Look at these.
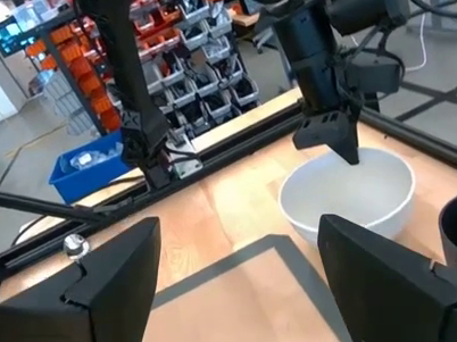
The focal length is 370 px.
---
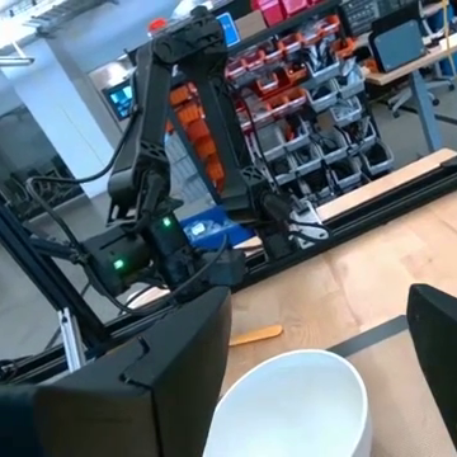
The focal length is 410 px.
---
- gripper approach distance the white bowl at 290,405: 23 centimeters
